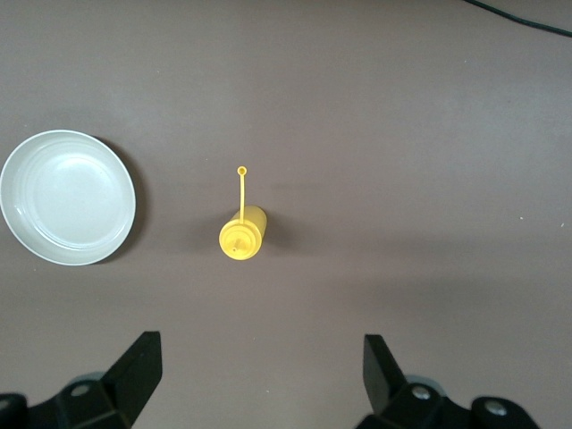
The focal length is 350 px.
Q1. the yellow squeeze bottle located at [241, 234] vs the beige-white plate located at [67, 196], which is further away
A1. The beige-white plate is further.

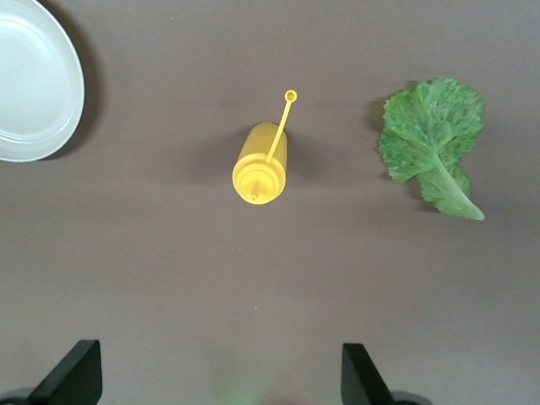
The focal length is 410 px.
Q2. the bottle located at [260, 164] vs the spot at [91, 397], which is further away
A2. The bottle located at [260, 164] is further.

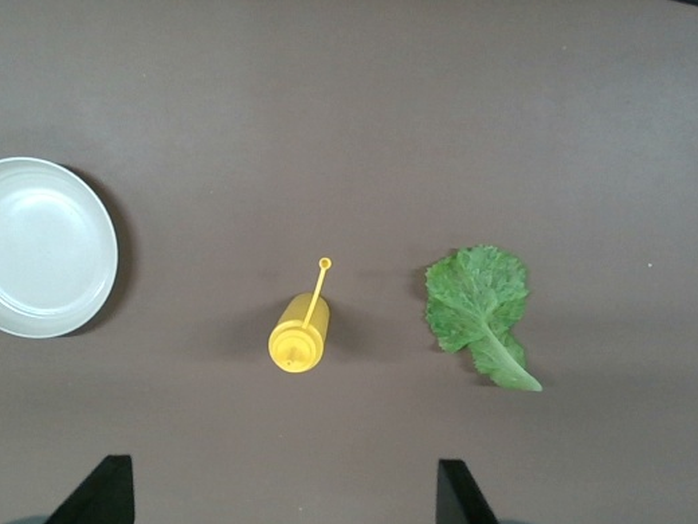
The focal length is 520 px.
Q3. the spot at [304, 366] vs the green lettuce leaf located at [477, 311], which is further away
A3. The green lettuce leaf located at [477, 311] is further.

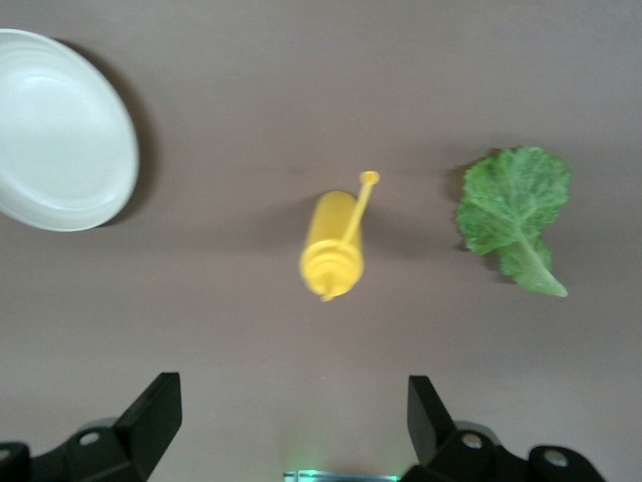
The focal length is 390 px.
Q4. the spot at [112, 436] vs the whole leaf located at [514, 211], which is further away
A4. The whole leaf located at [514, 211] is further.

